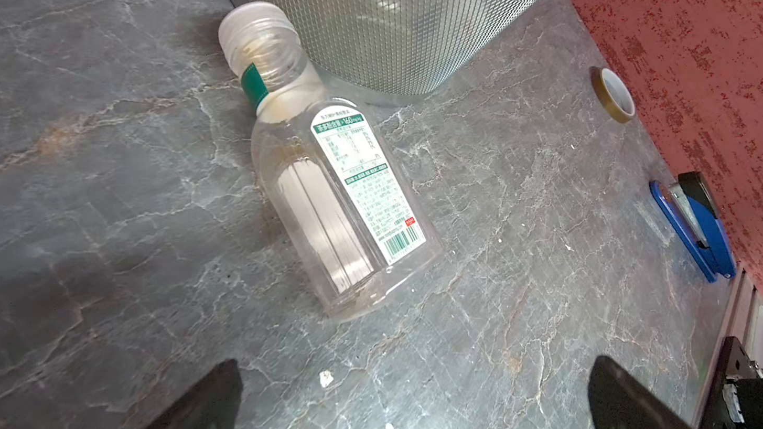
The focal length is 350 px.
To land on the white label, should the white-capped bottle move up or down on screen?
Up
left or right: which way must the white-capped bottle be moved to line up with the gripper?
Right
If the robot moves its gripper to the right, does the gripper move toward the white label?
Nope
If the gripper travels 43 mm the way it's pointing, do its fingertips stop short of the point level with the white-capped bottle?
Yep
